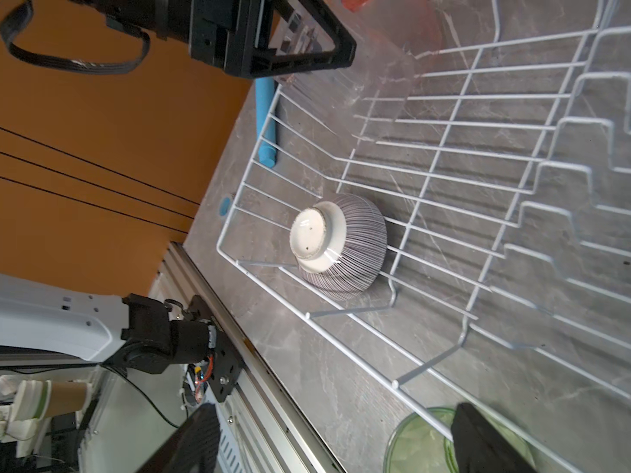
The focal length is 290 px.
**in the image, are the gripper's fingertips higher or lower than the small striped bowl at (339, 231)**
lower

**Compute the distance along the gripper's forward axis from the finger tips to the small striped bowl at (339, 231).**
193 millimetres

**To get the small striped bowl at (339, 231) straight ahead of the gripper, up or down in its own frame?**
down

